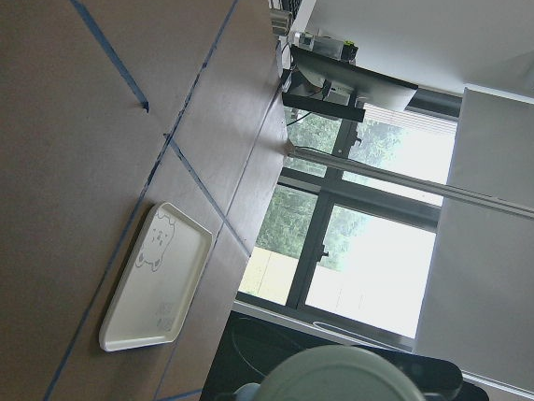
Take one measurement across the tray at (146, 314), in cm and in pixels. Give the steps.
Physical size ≈ 22.5 cm
Edges: (132, 348), (187, 216)
Size in pixels = √((187 - 132)² + (348 - 216)²) = 143 px
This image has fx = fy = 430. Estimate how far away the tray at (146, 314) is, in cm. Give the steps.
Distance = focal length · physical size / size in pixels = 430 · 22.5 / 143 = 67.7 cm
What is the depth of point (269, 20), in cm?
94.0
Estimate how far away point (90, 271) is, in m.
0.525
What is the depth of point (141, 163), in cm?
57.4
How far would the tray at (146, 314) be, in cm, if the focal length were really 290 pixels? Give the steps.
Distance = focal length · physical size / size in pixels = 290 · 22.5 / 143 = 45.6 cm
